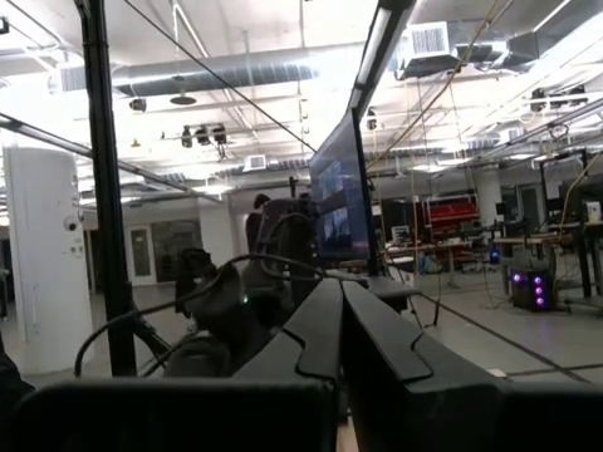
Going by depth from the camera, is the white pillar at pixel (45, 251) the nearer one relative to the large monitor at pixel (343, 201)? Answer yes or no.
no
The surface at (567, 266) is how far from the camera? Reply in plain English.
Somewhere near 4.90m.
Does the camera see the surface at (151, 161) from a shorter distance than the surface at (572, 58)? Answer yes or no.
no
What's the camera depth reading for the surface at (454, 26)? Reply in plain English.
The depth is 3.51m.
From this vantage point, how far off is the surface at (558, 334)? Reply in plain English.
Its depth is about 3.66m.
